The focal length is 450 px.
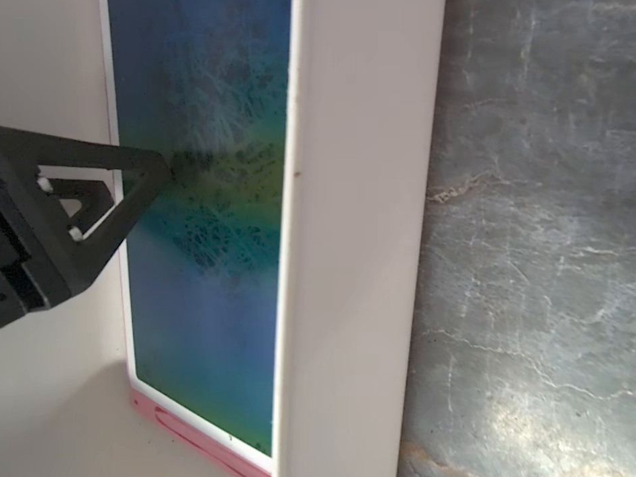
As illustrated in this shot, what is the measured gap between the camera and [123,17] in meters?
0.281

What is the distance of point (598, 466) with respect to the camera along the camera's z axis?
0.428 ft

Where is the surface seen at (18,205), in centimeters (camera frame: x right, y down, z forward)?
(-10.6, -1.0, 19.9)

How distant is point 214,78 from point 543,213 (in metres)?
0.164

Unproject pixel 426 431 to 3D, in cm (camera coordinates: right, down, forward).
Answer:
(4.6, 7.5, 17.9)

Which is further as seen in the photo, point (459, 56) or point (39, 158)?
point (39, 158)

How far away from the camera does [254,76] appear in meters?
0.214

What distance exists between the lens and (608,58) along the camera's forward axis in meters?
0.120

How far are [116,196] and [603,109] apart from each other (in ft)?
0.778

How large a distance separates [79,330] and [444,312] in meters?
0.236

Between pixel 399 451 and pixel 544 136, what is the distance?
135mm

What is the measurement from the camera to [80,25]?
0.954 feet

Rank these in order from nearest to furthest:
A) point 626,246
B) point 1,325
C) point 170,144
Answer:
point 626,246 < point 1,325 < point 170,144

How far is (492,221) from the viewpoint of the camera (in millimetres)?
150

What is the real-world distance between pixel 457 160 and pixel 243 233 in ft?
0.373

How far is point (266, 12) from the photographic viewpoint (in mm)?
205

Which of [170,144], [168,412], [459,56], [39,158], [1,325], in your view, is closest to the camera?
[459,56]

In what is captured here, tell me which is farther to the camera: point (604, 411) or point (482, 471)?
point (482, 471)

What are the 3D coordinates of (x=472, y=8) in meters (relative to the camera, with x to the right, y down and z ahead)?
(0.053, -0.072, 0.149)

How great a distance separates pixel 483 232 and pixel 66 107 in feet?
0.788

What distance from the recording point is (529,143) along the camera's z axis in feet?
0.456

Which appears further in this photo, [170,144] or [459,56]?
[170,144]

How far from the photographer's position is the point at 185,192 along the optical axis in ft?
0.853
